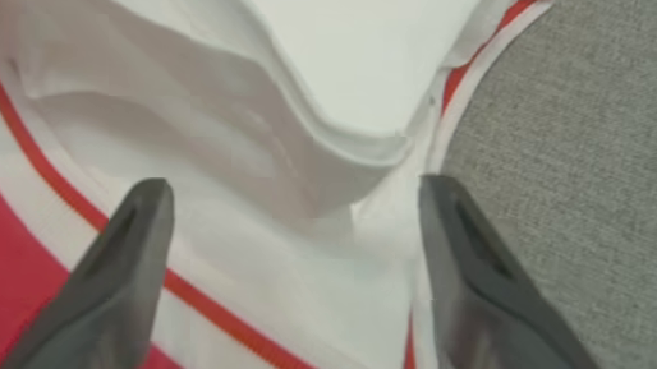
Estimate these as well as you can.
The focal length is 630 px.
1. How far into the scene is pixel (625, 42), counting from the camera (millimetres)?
179 millimetres
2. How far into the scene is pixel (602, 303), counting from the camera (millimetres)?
142 millimetres
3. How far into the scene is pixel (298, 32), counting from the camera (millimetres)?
142 millimetres
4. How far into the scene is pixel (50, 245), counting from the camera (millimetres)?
135 millimetres
